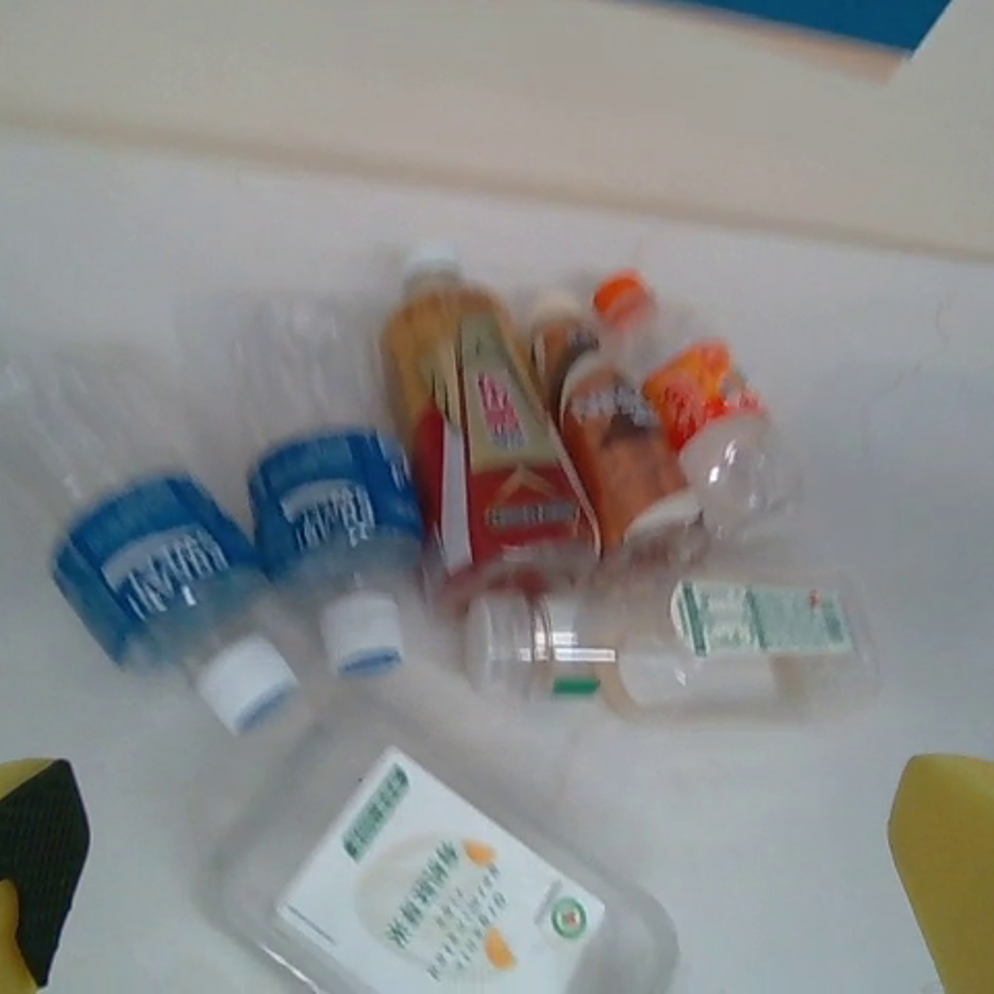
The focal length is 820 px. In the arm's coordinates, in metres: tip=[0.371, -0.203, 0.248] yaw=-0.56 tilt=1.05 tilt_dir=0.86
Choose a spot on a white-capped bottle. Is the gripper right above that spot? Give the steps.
White-capped bottle: at (154, 568)
Spot straight below the gripper: (332, 941)
Error right in the image ≈ -0.071 m
Error up in the image ≈ 0.109 m
Image right, in the arm's axes = (cos(yaw), sin(yaw)) = (cos(-0.56), sin(-0.56)) = (0.847, -0.531)
Image up, in the arm's axes = (-sin(yaw), cos(yaw)) = (0.531, 0.847)
Move = error right × image right + error up × image up = -0.071 × (0.847, -0.531) + 0.109 × (0.531, 0.847) = (-0.002, 0.130) m
New position = tip + move = (0.371, -0.203) + (-0.002, 0.130) = (0.369, -0.073) m
Distance to move = √((-0.002)² + 0.130²) = 0.130 m
Lined up (within 0.02 m)? 0.130 ≥ 0.02, so no
